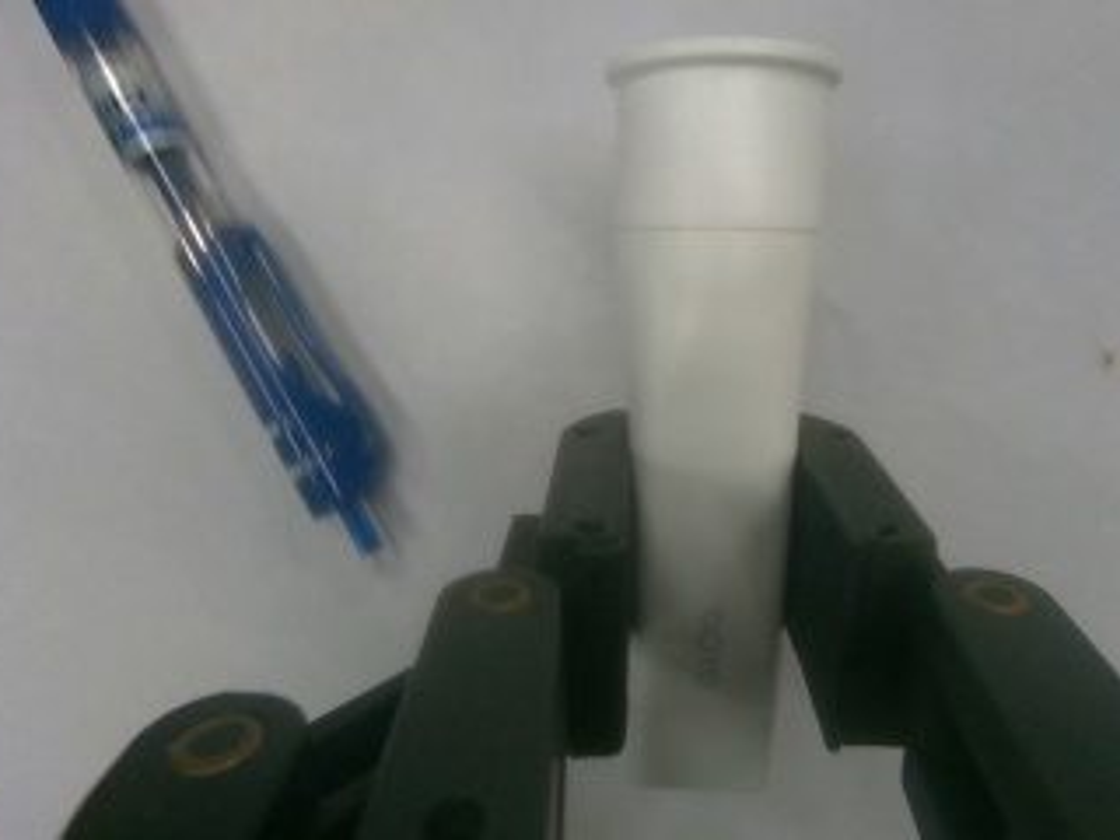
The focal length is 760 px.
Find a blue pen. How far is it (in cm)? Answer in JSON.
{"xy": [316, 414], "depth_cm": 12.6}
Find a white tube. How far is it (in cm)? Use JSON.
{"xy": [722, 96], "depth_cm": 7.3}
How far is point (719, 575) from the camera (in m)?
0.085
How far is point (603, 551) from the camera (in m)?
0.072
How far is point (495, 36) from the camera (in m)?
0.133
